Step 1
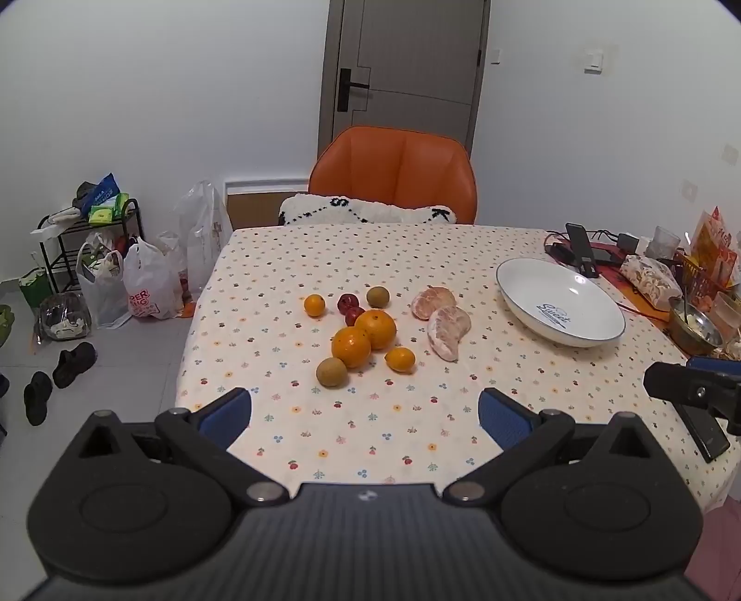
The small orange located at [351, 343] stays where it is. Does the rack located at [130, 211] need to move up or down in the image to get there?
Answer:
down
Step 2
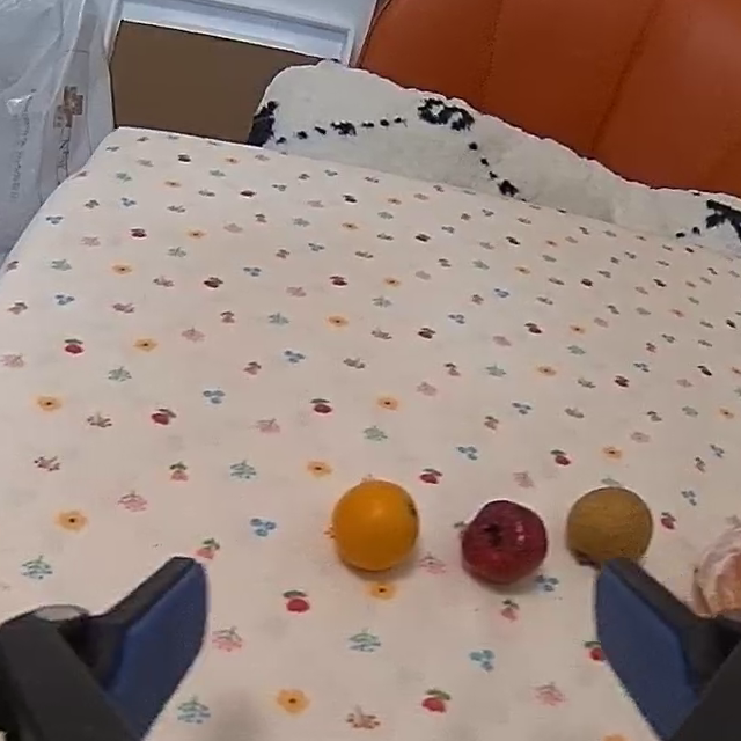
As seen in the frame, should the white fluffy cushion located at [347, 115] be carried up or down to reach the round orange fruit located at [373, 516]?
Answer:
down
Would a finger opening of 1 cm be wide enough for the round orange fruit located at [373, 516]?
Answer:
No
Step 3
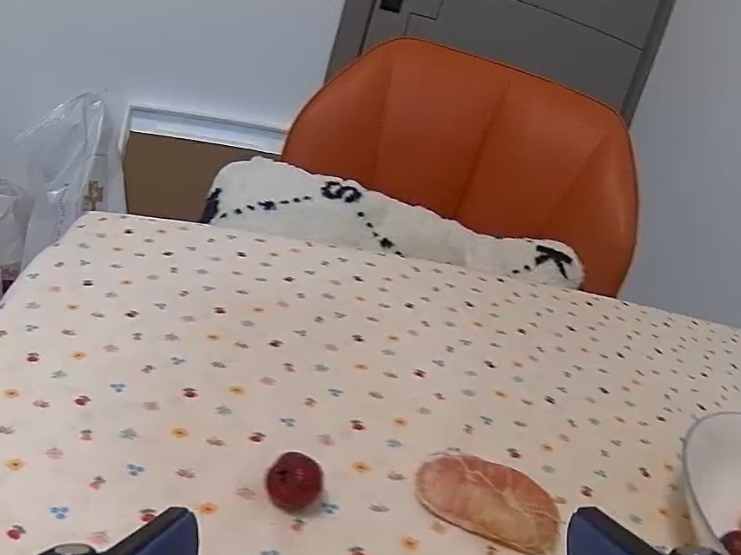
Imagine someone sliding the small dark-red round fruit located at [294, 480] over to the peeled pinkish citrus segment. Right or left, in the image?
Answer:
right
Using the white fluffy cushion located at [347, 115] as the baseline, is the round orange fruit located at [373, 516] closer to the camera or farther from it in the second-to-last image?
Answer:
closer
